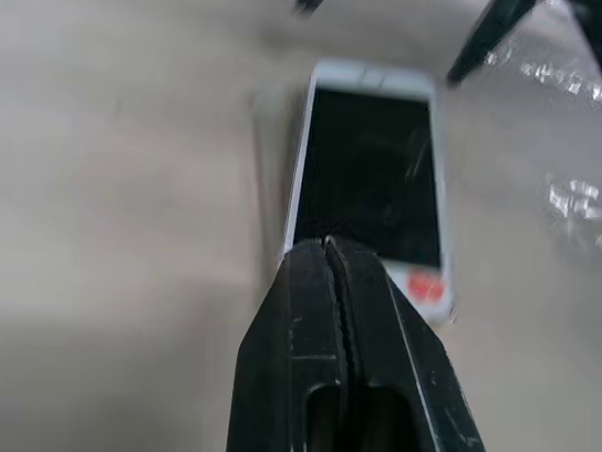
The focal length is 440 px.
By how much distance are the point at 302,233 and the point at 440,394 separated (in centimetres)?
9.8

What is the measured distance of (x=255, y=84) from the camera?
0.204 metres

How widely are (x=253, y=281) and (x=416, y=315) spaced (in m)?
0.079

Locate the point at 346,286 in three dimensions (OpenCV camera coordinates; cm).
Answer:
(0.7, 1.0, 7.0)

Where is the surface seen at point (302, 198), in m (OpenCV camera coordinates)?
(0.000, -0.010, 0.159)

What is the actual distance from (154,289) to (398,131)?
11.8 centimetres

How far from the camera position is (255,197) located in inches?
6.39

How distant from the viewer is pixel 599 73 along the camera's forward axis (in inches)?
11.22

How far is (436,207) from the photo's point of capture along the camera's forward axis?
0.165 meters

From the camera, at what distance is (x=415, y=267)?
0.148 metres

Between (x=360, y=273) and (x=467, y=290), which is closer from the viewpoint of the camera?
(x=360, y=273)

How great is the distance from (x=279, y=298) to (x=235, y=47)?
0.590ft

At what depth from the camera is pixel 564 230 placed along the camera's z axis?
192mm

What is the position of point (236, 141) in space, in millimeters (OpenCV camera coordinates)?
(-27, -35, 179)

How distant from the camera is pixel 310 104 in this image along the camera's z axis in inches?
7.36

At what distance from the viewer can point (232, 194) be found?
0.161 m

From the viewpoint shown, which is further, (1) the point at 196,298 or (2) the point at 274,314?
(1) the point at 196,298

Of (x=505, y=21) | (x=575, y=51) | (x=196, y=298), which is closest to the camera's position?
(x=196, y=298)

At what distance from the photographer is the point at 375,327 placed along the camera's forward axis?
64 mm

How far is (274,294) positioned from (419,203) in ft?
0.353

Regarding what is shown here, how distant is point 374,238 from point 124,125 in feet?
0.344

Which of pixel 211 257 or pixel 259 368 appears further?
pixel 211 257

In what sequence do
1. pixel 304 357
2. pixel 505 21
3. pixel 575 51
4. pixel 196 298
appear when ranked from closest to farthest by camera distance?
pixel 304 357
pixel 196 298
pixel 505 21
pixel 575 51
